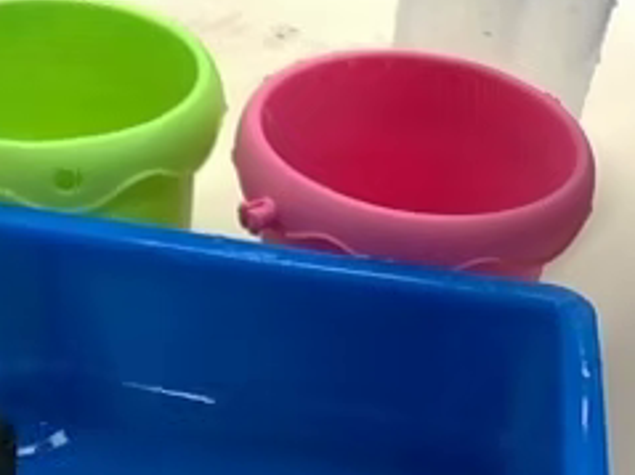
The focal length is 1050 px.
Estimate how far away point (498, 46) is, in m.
0.40
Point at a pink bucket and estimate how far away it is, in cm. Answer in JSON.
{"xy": [500, 155], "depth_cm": 34.3}
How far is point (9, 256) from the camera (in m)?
0.28
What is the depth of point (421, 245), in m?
0.27
